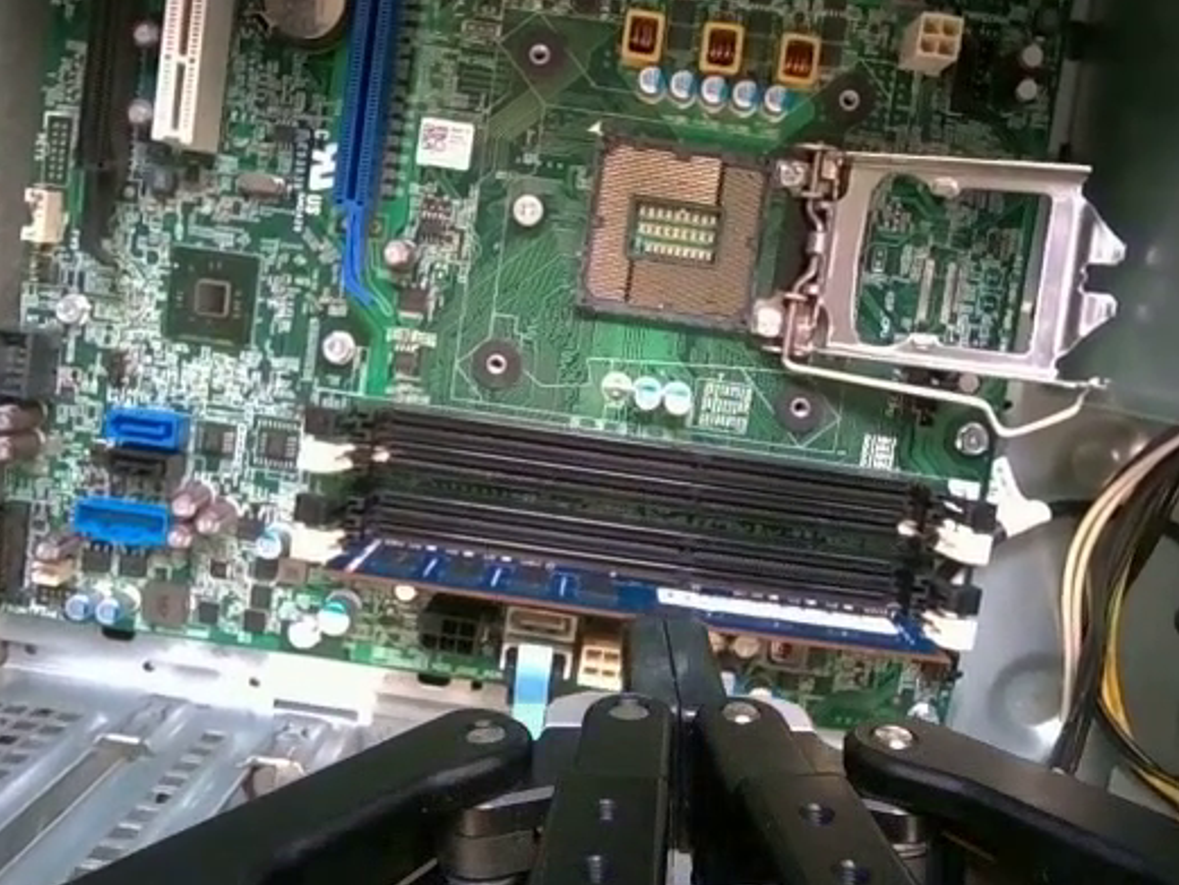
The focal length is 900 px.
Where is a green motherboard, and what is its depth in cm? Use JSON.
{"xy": [489, 302], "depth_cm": 22.0}
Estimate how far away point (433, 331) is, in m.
0.22
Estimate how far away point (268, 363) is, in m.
0.22
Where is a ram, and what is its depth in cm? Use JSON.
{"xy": [467, 571], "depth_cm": 20.5}
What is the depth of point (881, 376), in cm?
21.9
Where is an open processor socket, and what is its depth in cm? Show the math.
Location: (668, 234)
Edges: (661, 319), (685, 153)
Size in pixels = √((685 - 661)² + (319 - 153)²) = 168 px
Physical size ≈ 4.0 cm
Depth = focal length × physical size / size in pixels = 900 × 4.0 / 168 = 21.4 cm
